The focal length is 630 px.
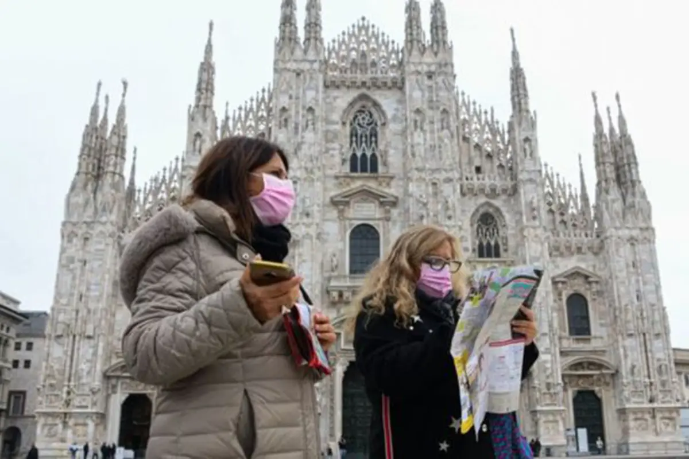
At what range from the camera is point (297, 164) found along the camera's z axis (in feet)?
85.9

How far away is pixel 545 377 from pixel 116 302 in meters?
16.8

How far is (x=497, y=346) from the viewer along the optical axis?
308 centimetres

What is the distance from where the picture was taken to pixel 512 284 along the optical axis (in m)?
2.91

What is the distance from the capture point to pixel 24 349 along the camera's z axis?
46.8 metres

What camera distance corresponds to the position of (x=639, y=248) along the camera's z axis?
25.4 meters

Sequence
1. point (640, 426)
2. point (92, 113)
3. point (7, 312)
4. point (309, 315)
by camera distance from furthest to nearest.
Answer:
point (7, 312)
point (92, 113)
point (640, 426)
point (309, 315)

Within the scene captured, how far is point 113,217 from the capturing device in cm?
2556

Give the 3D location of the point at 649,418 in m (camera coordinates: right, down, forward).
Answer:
(11.25, 6.99, 23.44)

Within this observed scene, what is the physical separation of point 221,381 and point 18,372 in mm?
50349

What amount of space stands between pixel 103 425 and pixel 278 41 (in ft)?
57.1

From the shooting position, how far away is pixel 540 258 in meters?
25.0

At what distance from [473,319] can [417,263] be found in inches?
31.8

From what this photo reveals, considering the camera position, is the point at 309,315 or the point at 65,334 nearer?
the point at 309,315

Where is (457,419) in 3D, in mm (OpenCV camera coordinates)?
(616, 1034, 3445)

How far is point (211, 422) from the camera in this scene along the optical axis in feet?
7.41

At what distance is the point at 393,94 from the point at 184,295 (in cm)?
2673

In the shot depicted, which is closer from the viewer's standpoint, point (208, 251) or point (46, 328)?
point (208, 251)

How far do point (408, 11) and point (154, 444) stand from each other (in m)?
28.7

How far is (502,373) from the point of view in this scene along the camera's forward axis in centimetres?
310

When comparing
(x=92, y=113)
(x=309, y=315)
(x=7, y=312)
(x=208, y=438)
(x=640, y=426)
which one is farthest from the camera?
(x=7, y=312)

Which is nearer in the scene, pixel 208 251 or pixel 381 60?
pixel 208 251

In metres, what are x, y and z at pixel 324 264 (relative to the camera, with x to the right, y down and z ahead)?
(-0.80, 1.40, 25.52)
